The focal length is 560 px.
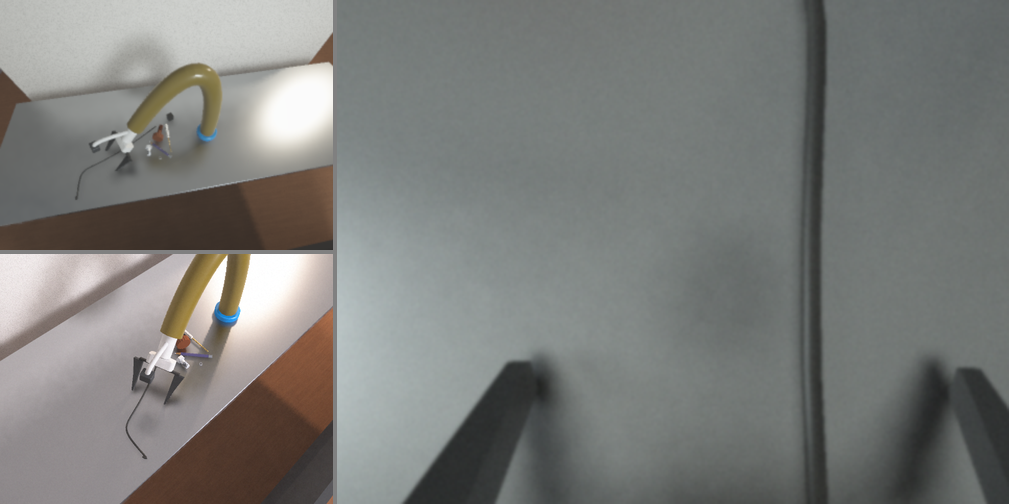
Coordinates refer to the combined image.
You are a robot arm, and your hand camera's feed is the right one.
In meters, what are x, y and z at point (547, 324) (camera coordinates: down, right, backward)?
(0.018, -0.031, -0.149)

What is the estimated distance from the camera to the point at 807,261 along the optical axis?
0.454ft

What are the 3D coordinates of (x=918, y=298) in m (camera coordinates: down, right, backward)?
(0.012, 0.064, -0.140)

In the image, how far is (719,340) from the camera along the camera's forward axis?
14.4 centimetres

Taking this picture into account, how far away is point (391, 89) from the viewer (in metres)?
0.157

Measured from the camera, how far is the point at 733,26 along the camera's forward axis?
15.0 centimetres

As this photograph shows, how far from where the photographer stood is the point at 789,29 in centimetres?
14.8

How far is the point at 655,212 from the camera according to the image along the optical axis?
0.148m

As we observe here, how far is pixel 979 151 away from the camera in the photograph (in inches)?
5.55

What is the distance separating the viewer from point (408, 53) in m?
0.157

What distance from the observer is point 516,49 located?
0.155 metres

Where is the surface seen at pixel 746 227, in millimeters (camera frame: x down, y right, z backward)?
(-7, 20, -145)
